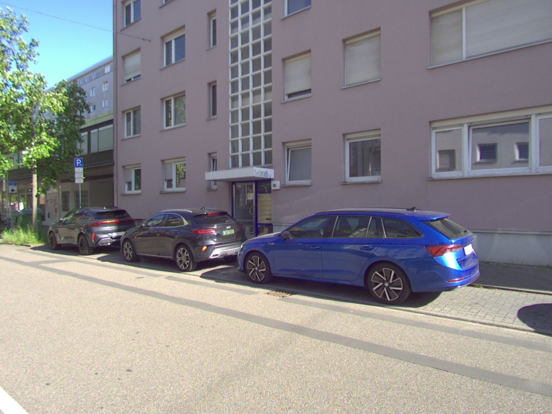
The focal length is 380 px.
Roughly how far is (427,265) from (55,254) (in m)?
13.0

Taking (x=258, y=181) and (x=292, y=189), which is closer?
(x=292, y=189)

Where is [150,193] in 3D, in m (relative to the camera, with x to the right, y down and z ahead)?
(-5.82, -0.59, 17.40)

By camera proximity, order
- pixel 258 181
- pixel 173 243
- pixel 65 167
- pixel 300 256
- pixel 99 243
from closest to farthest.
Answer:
pixel 300 256 → pixel 173 243 → pixel 99 243 → pixel 258 181 → pixel 65 167

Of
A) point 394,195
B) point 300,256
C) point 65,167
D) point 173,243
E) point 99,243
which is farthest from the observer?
point 65,167

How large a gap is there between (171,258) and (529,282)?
7616 mm

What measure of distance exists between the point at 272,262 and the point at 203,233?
230 centimetres

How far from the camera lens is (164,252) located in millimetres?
9760

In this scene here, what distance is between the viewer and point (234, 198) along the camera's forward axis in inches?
569

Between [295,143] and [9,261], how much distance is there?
9.70 metres

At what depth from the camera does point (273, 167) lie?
42.7 ft

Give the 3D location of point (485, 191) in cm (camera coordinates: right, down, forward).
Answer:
(483, -35, 928)

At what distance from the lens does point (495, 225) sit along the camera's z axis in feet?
30.0

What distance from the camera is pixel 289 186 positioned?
12.6m

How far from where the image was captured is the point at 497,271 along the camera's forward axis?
8207 millimetres

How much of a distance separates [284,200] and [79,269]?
650 centimetres

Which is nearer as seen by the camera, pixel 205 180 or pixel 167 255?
pixel 167 255

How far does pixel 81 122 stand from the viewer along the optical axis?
1926 cm

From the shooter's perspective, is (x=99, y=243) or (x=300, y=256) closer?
(x=300, y=256)

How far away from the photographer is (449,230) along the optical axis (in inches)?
232

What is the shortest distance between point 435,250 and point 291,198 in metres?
7.10

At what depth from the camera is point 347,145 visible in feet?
38.1

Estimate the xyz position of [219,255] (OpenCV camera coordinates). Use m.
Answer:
(-1.36, 1.13, 9.19)
